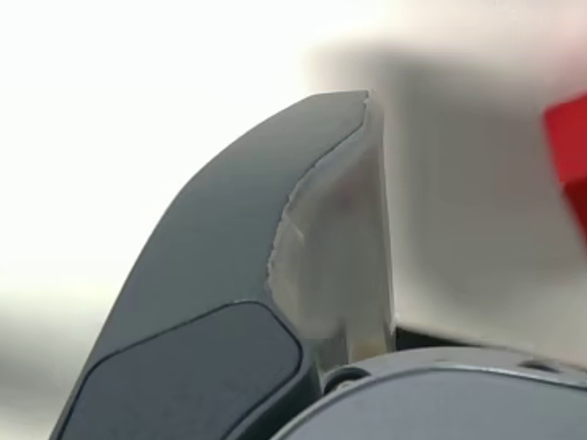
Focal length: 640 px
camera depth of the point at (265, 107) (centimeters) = 19.7
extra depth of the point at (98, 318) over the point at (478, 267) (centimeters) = 5.4
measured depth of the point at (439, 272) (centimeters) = 22.2
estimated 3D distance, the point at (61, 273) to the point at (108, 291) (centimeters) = 1.9
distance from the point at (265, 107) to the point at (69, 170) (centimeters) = 7.7
